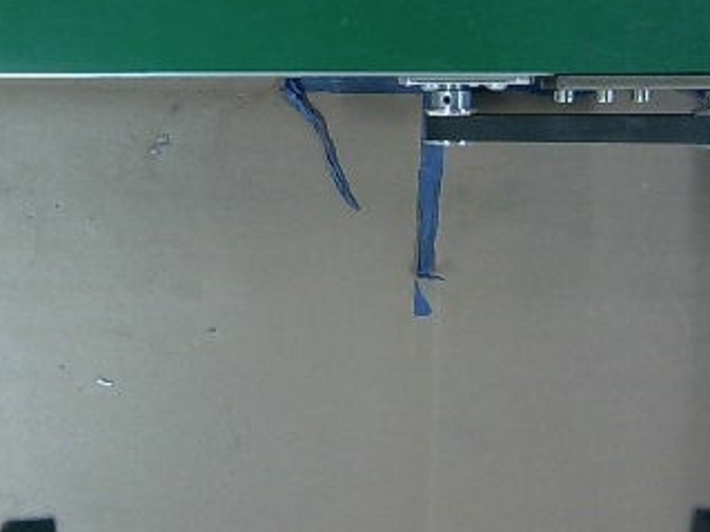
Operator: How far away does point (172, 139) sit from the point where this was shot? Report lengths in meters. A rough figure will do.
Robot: 0.44 meters.
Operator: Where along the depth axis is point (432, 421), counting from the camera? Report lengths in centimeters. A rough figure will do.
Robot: 47 centimeters.
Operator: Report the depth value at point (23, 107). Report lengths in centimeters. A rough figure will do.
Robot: 43 centimeters.
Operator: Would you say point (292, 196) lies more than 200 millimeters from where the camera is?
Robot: Yes.
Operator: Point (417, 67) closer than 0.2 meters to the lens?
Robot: No.
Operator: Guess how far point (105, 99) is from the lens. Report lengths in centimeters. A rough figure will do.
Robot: 43 centimeters.
